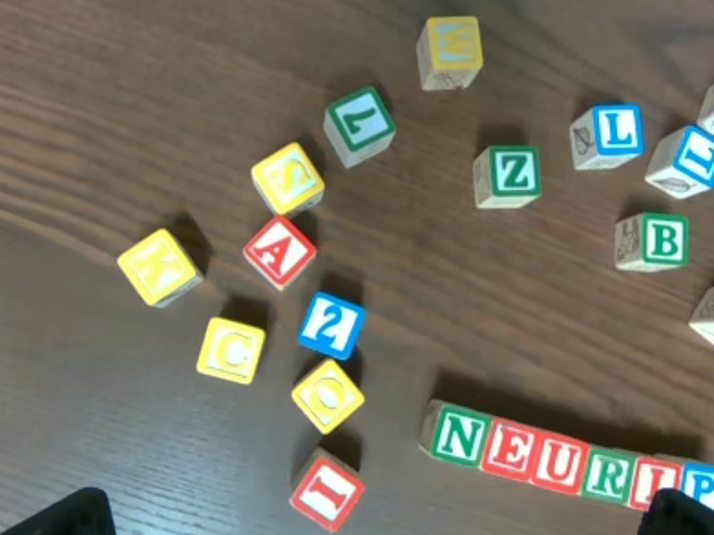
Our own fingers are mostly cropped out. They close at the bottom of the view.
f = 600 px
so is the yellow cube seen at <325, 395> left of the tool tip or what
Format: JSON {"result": true}
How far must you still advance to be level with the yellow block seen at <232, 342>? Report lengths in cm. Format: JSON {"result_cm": 20.4}
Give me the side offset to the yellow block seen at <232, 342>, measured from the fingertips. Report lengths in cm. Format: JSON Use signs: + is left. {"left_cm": 7.4}
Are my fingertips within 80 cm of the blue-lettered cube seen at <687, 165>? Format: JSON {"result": true}
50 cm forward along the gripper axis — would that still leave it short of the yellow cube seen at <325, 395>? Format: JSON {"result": false}
